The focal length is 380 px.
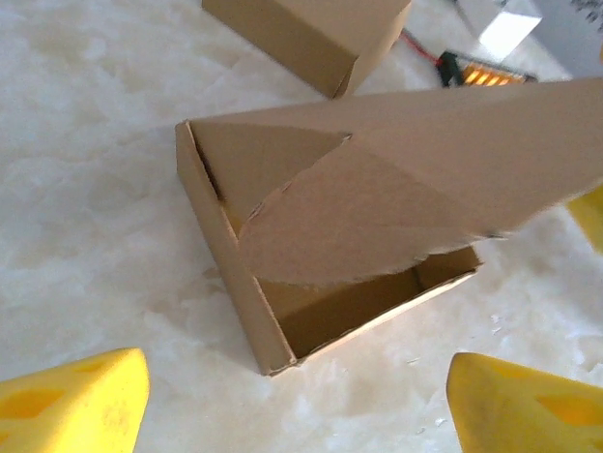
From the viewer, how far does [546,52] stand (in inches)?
22.39

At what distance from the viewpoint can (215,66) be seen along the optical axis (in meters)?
0.326

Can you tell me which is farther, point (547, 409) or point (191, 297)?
point (191, 297)

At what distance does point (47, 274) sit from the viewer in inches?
8.22

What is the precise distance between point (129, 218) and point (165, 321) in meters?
0.071

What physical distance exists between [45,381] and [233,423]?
0.513 feet

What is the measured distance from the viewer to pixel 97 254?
8.78 inches

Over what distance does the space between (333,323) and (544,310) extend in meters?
0.201

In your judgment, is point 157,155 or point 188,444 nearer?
point 188,444

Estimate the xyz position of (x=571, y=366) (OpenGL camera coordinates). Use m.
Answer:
(0.218, -0.113, -0.306)

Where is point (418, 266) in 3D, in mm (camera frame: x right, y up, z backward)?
(89, -31, -290)

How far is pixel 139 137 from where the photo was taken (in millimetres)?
269

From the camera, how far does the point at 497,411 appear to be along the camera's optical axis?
0.073 m

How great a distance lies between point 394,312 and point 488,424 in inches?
6.98

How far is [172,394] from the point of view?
0.203 m

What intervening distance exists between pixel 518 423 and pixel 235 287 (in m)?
0.176

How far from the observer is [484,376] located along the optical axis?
7.8 cm

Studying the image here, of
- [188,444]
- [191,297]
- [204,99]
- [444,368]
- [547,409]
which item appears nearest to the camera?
[547,409]

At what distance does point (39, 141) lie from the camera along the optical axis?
0.242 m

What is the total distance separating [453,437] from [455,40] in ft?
1.513

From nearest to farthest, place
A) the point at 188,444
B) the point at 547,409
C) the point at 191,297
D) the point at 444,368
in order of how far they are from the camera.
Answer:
the point at 547,409
the point at 188,444
the point at 191,297
the point at 444,368

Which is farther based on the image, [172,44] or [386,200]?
[172,44]

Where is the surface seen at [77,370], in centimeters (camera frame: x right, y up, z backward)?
(-4.6, -3.0, -7.7)
